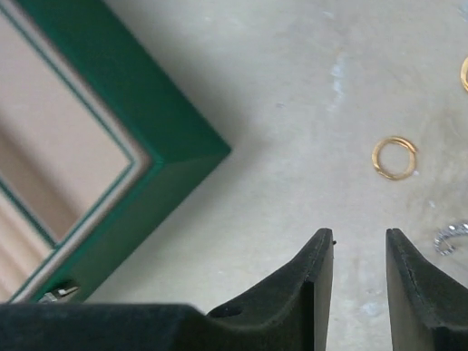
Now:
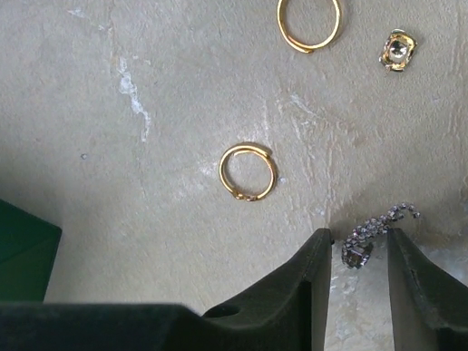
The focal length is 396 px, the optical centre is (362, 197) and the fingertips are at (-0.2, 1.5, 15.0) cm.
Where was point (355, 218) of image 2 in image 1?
[455, 218]
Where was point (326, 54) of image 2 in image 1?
out of view
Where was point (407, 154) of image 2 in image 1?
out of view
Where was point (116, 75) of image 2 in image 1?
[333, 62]
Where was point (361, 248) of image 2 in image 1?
[450, 242]
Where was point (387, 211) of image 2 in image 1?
out of view
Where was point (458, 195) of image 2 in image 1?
out of view
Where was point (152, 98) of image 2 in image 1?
[351, 85]
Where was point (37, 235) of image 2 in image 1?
[212, 148]
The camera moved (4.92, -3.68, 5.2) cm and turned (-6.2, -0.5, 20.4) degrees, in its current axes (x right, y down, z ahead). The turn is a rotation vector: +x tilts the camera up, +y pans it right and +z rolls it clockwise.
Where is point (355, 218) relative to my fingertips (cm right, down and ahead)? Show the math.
Same point in image 1: (455, 218)
Lens distortion: small
Corrected for the turn = (455, 218) rotated by (6.2, 0.5, -20.4) degrees = (453, 141)
Disparity in x = 453 - 355 = 98 px
Pixels from centre = 453 - 362 = 91 px
Depth = (focal length * move right - pixels from centre * move ahead) / disparity = (396 * 4.92 - 91 * 5.2) / 98 = (1948.32 - 473.2) / 98 = 1475.12 / 98 = 15.1 cm
Right of the camera = (x - centre x) * depth / focal length = (355 - 362) * 15.1 / 396 = -0.3 cm
Down from the camera = (y - centre y) * depth / focal length = (218 - 197) * 15.1 / 396 = 0.8 cm
From the fingertips = (right, down, depth) - fingertips = (-0.3, 0.8, 15.1) - (-0.2, 1.5, 15.0) = (-0.1, -0.7, 0.1) cm
Would closing now pinch that exact spot? maybe
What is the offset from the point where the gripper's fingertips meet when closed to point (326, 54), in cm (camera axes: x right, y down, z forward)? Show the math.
Same point in image 1: out of view, so can't triangulate
Depth ≈ 13.2 cm
Right of the camera = (x - centre x) * depth / focal length = (326 - 362) * 13.2 / 396 = -1.2 cm
Down from the camera = (y - centre y) * depth / focal length = (54 - 197) * 13.2 / 396 = -4.8 cm
From the fingertips = (right, down, depth) - fingertips = (-1.2, -4.8, 13.2) - (-0.2, 1.5, 15.0) = (-1.0, -6.3, -1.8) cm
Would closing now pinch that exact spot? no
